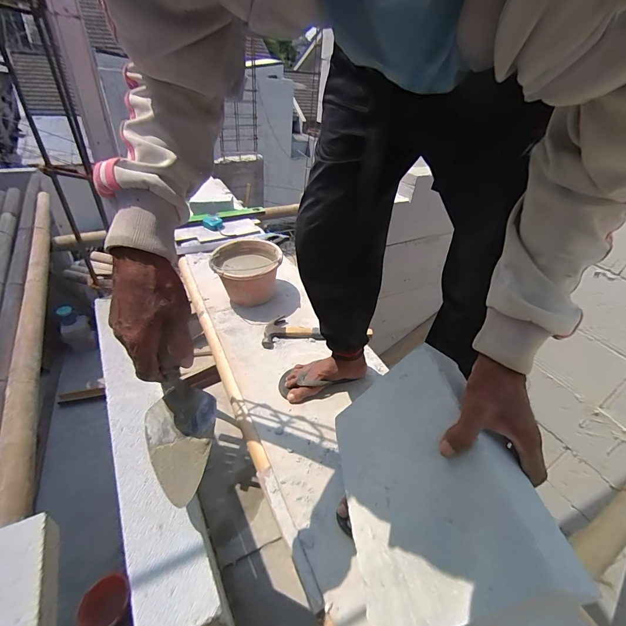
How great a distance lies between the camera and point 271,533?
2182 millimetres

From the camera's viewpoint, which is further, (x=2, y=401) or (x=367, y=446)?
(x=2, y=401)

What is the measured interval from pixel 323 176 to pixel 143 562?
1.851ft

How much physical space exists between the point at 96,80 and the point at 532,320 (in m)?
0.620

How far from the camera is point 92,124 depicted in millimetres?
473

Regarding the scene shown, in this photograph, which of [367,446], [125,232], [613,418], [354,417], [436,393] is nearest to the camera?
[125,232]

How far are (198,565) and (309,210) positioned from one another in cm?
52.2

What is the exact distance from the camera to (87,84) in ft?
1.471

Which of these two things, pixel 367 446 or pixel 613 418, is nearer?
pixel 367 446

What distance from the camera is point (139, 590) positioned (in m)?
0.329

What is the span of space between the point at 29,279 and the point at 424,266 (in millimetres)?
1426

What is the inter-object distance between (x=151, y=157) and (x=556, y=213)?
398 millimetres

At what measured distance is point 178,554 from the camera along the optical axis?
0.357 meters

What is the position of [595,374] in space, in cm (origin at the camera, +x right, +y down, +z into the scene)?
(91.0, 19.8, 107.4)

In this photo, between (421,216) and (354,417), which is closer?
(354,417)

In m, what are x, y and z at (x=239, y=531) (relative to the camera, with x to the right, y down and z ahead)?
(-0.470, 1.407, 2.145)

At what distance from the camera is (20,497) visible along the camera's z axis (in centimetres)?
65.1

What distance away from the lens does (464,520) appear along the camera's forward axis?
12.28 inches

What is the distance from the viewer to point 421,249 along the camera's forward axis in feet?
3.497

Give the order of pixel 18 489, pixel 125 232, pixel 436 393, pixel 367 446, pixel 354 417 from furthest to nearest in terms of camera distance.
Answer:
pixel 18 489 → pixel 354 417 → pixel 367 446 → pixel 436 393 → pixel 125 232

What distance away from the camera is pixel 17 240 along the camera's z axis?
1495 mm

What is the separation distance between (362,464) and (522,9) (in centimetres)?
45.9

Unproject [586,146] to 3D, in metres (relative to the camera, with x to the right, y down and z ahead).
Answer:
(0.214, -0.130, 0.261)
